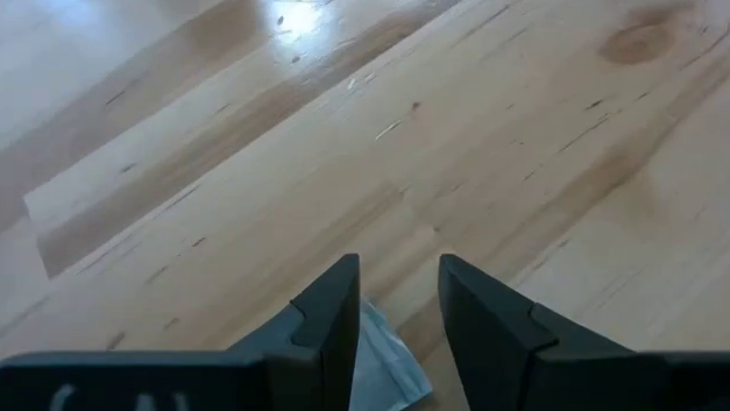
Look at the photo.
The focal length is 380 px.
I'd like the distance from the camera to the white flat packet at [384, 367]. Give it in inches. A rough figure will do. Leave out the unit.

4

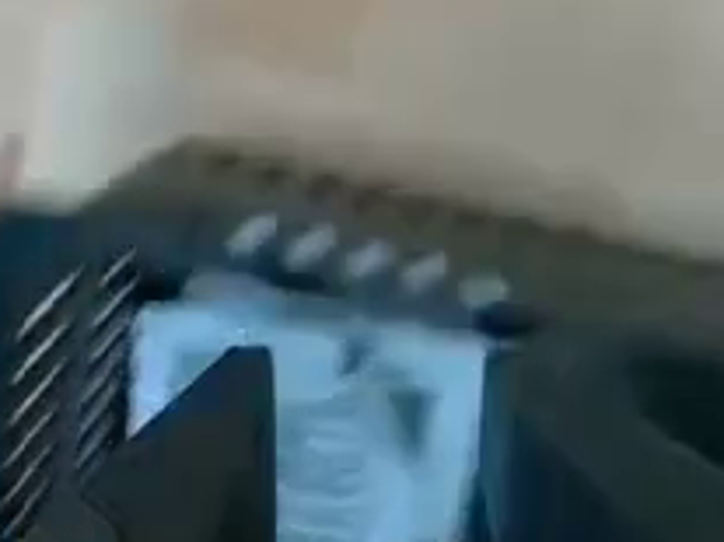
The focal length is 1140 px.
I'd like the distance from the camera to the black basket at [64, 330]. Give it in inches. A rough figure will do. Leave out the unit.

5

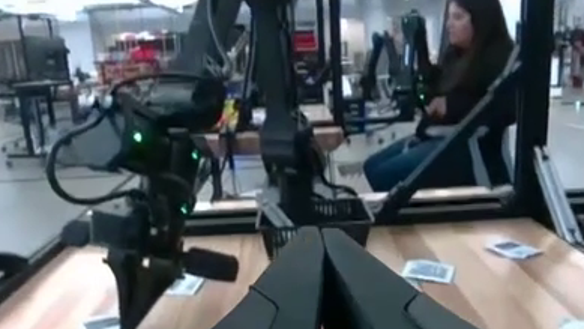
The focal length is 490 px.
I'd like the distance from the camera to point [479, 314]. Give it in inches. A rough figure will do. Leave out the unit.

20

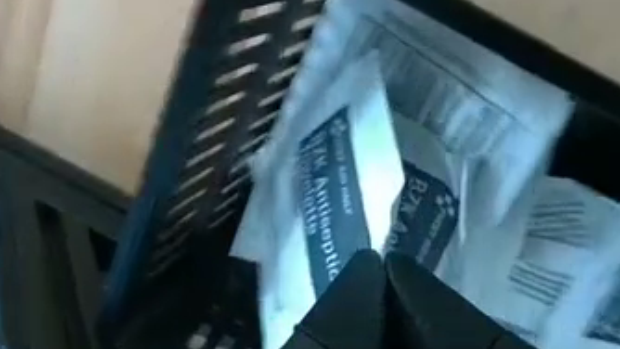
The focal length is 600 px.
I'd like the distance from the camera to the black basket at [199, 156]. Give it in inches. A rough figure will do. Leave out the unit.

5

